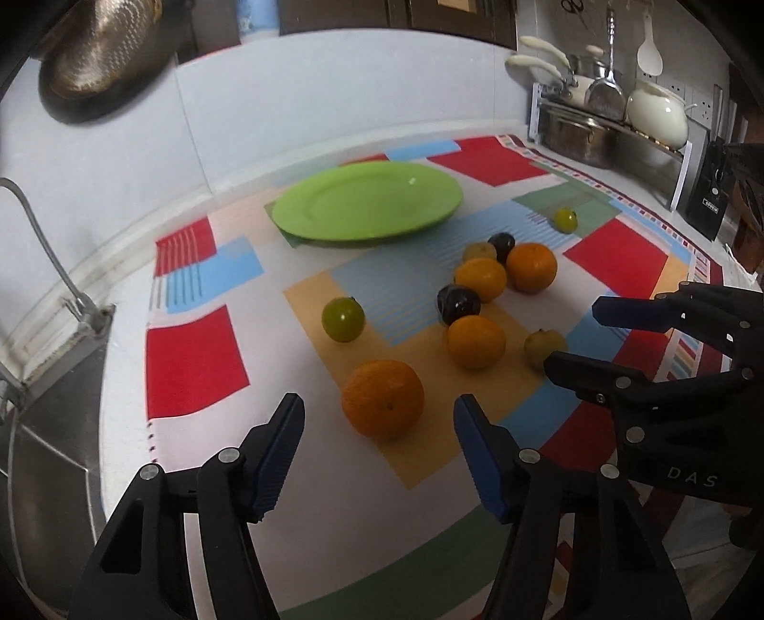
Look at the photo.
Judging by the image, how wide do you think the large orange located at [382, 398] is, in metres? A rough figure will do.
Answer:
roughly 0.04 metres
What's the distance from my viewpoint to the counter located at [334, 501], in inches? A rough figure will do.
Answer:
It's 5 inches away.
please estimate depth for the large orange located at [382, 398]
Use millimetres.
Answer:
The depth is 127 millimetres.
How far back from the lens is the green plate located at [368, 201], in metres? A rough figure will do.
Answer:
It's roughly 0.33 metres from the lens.
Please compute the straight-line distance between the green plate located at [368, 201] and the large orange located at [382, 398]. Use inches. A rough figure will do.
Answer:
approx 11 inches
